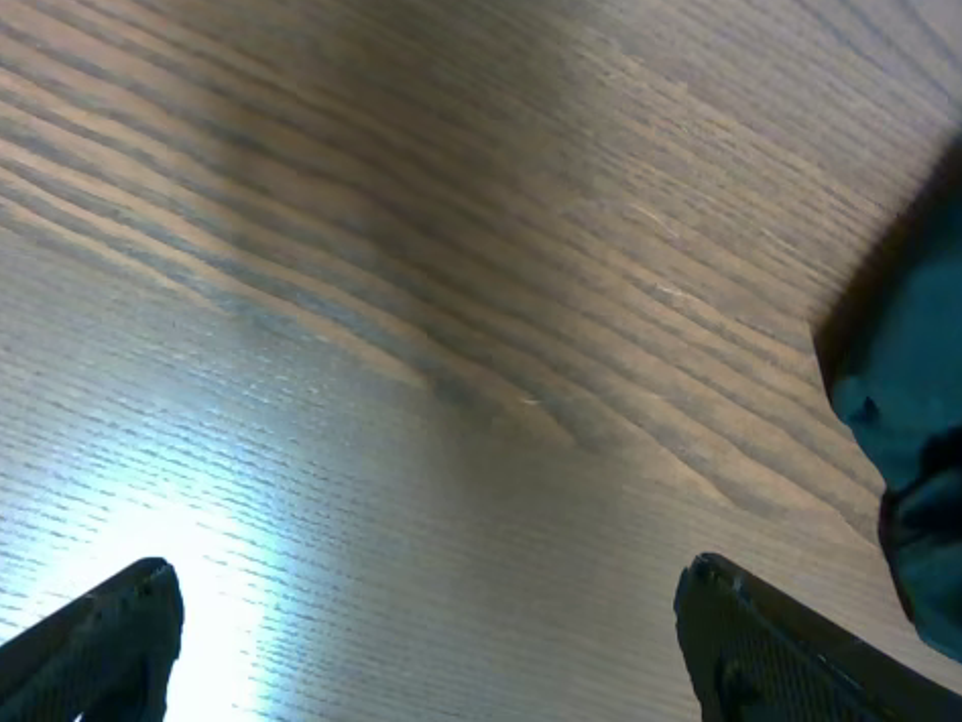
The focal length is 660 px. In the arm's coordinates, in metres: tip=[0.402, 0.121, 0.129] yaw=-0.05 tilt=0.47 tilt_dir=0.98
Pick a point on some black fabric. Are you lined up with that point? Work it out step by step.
Black fabric: pixel (952, 393)
Spot straight below the gripper: (327, 430)
Gap right in the image ≈ 0.241 m
Gap up in the image ≈ 0.012 m
Image right, in the arm's axes = (cos(yaw), sin(yaw)) = (cos(-0.05), sin(-0.05)) = (0.999, -0.050)
Image up, in the arm's axes = (-sin(yaw), cos(yaw)) = (0.050, 0.999)
Move = gap right · image right + gap up · image up = 0.241 · (0.999, -0.050) + 0.012 · (0.050, 0.999) = (0.241, 0.000) m
Goal = tip + move = (0.402, 0.121) + (0.241, 0.000) = (0.643, 0.121) m
Length of the move = √(0.241² + 0.000²) = 0.241 m
Lined up (within 0.02 m)? 0.241 ≥ 0.02, so no
